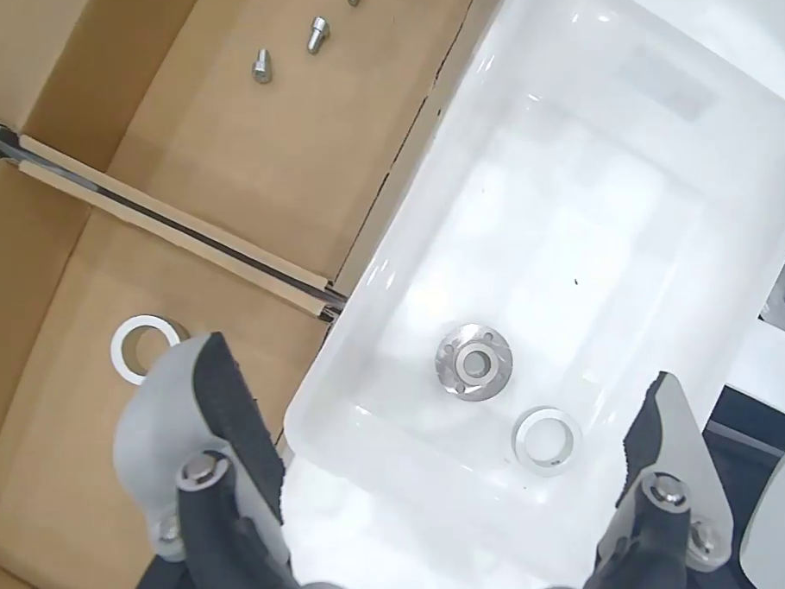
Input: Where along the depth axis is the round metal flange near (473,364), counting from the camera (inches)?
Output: 11.7in.
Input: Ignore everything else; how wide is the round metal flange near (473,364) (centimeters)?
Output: 5.6cm.
